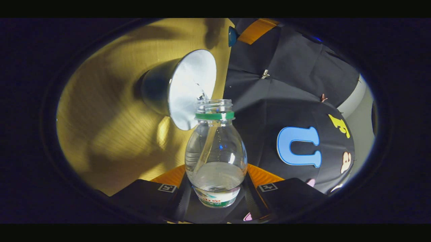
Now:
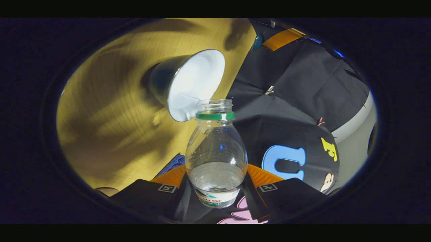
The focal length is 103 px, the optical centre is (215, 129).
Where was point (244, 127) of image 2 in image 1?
[250, 114]
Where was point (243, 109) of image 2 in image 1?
[244, 95]
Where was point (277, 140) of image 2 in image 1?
[286, 122]
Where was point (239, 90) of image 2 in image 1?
[235, 79]
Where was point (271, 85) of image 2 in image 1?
[265, 69]
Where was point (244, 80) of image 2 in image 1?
[237, 68]
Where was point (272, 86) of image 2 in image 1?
[266, 69]
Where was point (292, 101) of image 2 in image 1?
[290, 80]
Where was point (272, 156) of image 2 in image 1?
[285, 138]
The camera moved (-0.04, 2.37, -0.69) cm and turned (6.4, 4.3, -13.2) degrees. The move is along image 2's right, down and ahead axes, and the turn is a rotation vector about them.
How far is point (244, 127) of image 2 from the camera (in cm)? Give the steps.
Match in image 1: (250, 114)
Lens distortion: small
With the camera's turn undone = (250, 114) rotated by (-6.4, -4.3, 13.2) degrees = (243, 133)
Parallax in y = 133 - 127 = 6 px, too small to triangulate
Depth: about 56.5 cm
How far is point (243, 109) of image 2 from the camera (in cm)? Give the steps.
Match in image 1: (244, 95)
Lens distortion: too large to triangulate
Depth: about 60.2 cm
